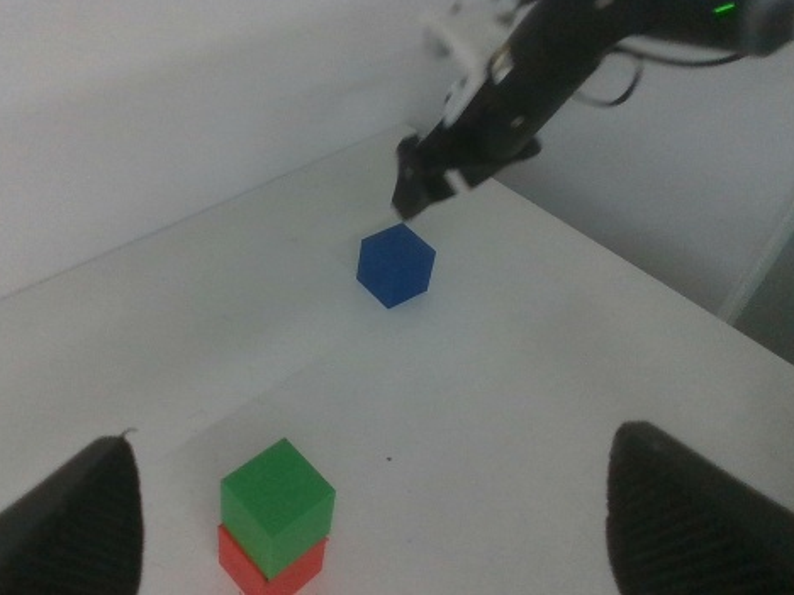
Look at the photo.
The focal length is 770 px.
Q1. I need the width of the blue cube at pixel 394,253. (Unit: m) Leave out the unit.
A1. 0.077

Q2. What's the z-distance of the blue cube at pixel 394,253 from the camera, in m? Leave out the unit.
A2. 0.717

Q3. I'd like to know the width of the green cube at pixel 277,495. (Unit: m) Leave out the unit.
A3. 0.068

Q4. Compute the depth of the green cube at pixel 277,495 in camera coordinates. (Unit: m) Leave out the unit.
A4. 0.462

